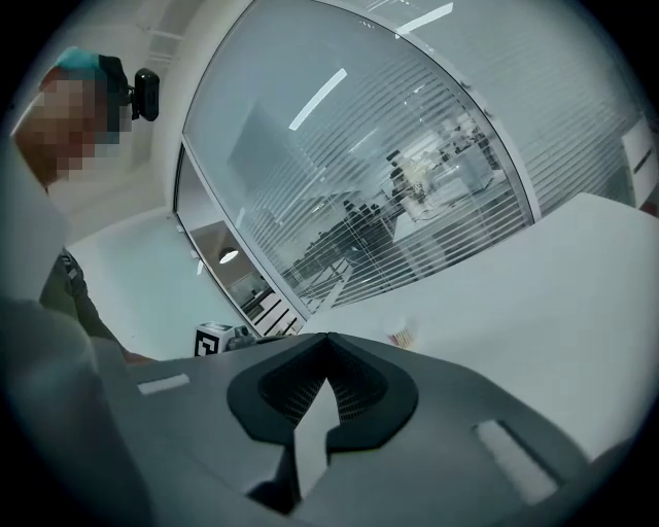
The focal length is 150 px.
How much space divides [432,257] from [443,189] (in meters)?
0.20

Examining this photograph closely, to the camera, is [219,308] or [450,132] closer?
[450,132]

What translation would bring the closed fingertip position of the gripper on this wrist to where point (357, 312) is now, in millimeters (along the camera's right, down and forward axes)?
(102, 149, 443)

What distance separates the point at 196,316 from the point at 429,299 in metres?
1.69

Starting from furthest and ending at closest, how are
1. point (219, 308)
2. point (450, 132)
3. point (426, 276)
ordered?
point (219, 308)
point (426, 276)
point (450, 132)

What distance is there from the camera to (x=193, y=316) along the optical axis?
106.1 centimetres

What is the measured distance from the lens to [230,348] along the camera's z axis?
0.682ft

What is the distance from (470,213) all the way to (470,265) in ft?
0.48

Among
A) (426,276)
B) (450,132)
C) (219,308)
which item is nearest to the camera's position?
(450,132)

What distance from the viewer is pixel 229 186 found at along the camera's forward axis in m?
0.68

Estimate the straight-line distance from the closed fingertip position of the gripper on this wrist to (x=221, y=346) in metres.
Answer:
0.21

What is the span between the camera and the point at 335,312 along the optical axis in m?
0.66

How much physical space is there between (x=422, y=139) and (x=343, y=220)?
349 millimetres

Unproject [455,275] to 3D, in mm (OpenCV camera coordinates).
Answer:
(349, 50, 371)

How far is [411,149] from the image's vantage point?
352mm

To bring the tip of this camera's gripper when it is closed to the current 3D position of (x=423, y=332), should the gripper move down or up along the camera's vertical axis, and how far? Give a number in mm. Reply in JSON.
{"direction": "down", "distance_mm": 116}

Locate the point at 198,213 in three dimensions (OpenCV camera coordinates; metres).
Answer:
(-1.432, -0.471, 1.328)

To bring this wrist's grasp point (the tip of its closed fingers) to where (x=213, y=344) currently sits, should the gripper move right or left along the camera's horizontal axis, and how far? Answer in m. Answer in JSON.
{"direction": "left", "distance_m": 0.183}

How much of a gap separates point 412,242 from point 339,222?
0.830 feet

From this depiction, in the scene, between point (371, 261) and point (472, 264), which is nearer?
point (472, 264)

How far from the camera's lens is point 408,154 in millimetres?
362

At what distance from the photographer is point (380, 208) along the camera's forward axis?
460mm

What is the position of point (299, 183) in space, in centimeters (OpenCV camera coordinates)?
(-12.2, -27.4, 53.8)

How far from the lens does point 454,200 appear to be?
0.35 meters

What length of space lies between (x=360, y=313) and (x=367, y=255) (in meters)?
0.21

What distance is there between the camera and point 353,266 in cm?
58.5
